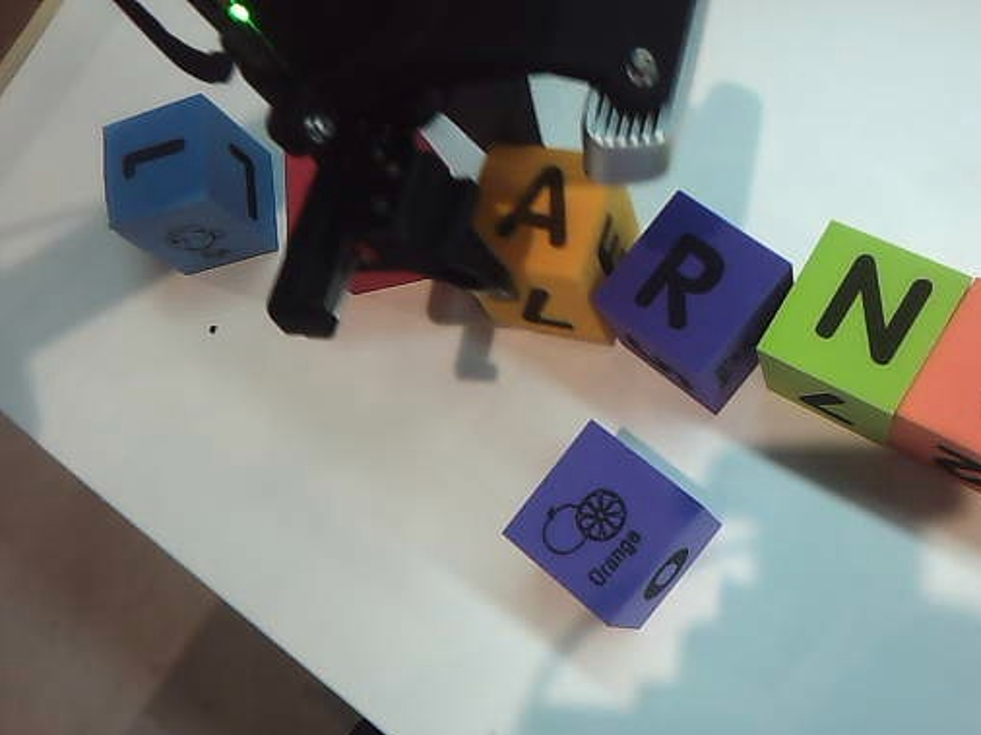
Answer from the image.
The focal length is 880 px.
Query: Would the NumPy slice img[:, :img.shape[1] // 2] include the green block at pixel (848, 344)?
Result: No.
Query: A person stands opposite the camera, facing it. Is 'reach left from the purple cube at pixel (696, 289)' the right advice for getting the green block at pixel (848, 344)?
Result: Yes.
